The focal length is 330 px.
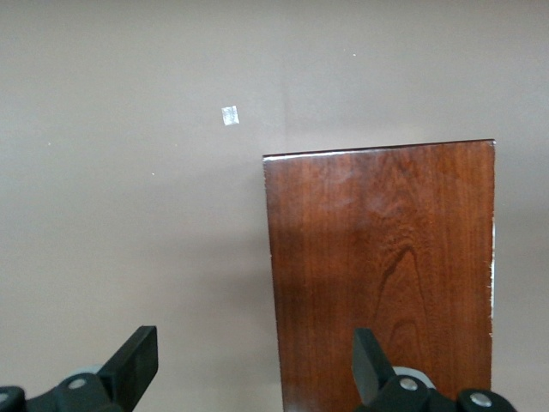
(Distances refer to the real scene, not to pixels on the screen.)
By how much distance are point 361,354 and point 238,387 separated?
1.903 feet

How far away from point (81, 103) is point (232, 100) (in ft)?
0.84

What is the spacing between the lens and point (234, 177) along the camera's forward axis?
575 mm

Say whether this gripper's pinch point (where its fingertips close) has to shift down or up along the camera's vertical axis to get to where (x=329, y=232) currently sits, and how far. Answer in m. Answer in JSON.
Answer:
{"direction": "up", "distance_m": 0.037}

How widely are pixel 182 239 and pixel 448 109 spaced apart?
1.677ft

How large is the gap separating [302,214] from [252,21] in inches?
14.27

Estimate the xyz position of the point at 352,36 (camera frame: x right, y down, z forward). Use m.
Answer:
(0.125, -0.285, 0.543)

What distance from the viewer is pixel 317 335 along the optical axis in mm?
391

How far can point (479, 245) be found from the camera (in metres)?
0.38

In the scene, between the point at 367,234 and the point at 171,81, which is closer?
the point at 367,234

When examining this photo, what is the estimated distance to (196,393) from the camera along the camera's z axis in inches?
24.84

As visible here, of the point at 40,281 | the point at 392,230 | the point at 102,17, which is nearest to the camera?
the point at 392,230

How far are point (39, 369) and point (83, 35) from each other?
60.9cm

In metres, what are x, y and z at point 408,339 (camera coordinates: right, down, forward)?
(0.156, 0.154, 0.392)

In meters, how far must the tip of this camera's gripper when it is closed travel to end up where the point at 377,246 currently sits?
0.25

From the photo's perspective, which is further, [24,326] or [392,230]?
[24,326]

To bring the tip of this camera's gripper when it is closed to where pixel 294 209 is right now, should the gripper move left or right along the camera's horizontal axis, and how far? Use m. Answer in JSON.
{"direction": "right", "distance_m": 0.030}

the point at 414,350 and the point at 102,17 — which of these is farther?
the point at 102,17

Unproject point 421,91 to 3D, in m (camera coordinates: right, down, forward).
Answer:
(0.243, -0.199, 0.556)

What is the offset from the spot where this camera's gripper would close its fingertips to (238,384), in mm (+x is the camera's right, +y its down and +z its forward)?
(-64, 271, 465)

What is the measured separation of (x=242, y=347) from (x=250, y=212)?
255 millimetres

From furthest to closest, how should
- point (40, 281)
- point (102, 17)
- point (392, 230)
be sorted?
point (40, 281)
point (102, 17)
point (392, 230)

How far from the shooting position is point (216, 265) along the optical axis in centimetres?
59.7

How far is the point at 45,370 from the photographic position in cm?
62.4

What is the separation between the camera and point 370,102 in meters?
0.56

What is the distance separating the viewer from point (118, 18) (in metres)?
0.54

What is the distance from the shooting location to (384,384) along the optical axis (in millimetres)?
111
